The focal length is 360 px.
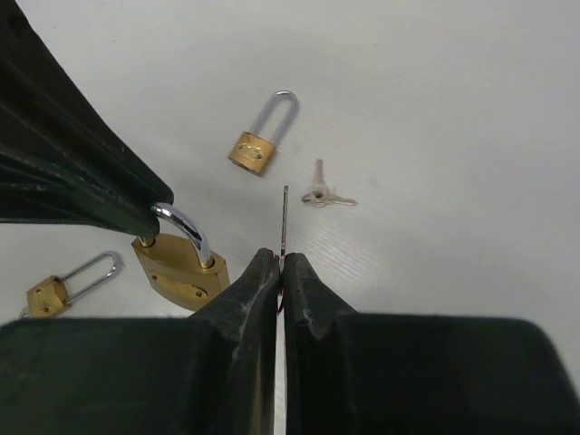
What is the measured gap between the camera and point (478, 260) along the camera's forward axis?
9.56 inches

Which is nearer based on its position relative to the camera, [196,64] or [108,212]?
[108,212]

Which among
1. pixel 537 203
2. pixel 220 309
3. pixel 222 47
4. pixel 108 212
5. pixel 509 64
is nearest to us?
pixel 220 309

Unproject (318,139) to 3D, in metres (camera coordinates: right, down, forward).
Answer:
(0.025, -0.060, 0.283)

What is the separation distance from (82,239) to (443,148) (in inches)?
11.86

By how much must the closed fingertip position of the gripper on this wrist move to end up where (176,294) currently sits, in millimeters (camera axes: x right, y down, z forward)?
(-53, 21, 27)

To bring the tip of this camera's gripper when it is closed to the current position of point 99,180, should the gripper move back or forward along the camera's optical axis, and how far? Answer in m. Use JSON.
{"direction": "back", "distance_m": 0.021}

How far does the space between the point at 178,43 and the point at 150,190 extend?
0.798 ft

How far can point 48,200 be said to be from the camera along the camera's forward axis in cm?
14.0

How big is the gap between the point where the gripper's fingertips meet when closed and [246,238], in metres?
0.13

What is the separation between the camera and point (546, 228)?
0.787ft

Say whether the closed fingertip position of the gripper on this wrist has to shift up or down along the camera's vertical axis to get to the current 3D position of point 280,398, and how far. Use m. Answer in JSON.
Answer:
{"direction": "down", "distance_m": 0.108}

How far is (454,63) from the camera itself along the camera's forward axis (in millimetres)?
278

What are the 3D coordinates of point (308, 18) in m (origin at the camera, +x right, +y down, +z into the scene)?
(0.018, -0.173, 0.312)

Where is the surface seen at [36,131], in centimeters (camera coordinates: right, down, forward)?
(-8.1, -2.7, 11.3)

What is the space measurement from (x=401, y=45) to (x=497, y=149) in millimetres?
114

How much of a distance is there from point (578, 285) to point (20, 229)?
437mm

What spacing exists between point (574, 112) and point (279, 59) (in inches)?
9.00

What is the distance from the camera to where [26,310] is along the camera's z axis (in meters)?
0.29

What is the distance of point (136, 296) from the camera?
0.28 meters

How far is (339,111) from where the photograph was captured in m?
0.29

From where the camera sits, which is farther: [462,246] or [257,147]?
[257,147]

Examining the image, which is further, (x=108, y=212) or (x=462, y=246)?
(x=462, y=246)

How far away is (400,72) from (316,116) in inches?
2.98

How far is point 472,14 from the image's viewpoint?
0.937 ft

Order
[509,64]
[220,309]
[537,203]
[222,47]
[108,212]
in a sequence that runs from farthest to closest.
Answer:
1. [222,47]
2. [509,64]
3. [537,203]
4. [108,212]
5. [220,309]

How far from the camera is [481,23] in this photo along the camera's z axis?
28.2 centimetres
